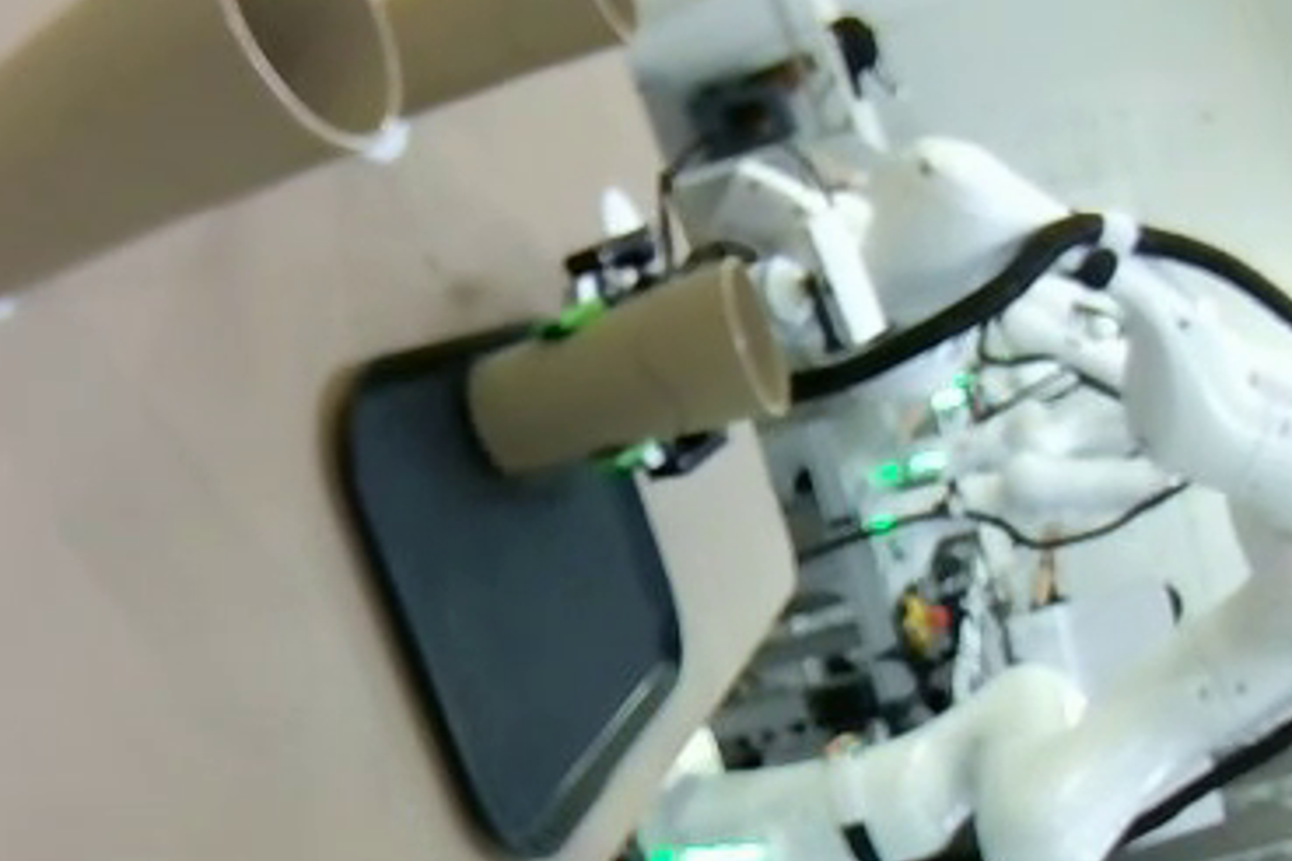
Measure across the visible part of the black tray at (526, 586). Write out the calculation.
True size ≈ 26.1 cm
Opposite edges: (438, 346), (601, 786)
Apparent size = √((601 - 438)² + (786 - 346)²) = 469 px
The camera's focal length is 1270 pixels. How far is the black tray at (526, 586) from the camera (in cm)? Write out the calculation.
Depth = focal length × true size / apparent size = 1270 × 26.1 / 469 = 70.7 cm
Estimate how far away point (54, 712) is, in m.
0.39
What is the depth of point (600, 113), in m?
1.05
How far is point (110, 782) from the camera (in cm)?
40.1
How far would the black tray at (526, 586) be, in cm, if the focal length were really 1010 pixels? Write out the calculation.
Depth = focal length × true size / apparent size = 1010 × 26.1 / 469 = 56.2 cm
